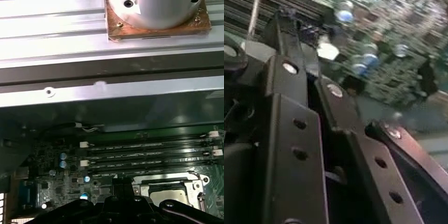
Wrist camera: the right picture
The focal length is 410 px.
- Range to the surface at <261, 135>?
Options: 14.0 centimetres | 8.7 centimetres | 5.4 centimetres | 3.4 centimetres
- 8.7 centimetres
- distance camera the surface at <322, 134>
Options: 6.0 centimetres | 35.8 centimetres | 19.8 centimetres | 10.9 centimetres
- 10.9 centimetres
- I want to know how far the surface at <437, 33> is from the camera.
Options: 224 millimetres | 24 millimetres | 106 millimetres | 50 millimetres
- 224 millimetres
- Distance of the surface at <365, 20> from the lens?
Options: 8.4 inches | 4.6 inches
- 8.4 inches
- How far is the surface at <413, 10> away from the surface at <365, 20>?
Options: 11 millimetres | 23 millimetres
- 23 millimetres
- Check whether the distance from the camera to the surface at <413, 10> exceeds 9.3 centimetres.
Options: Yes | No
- Yes
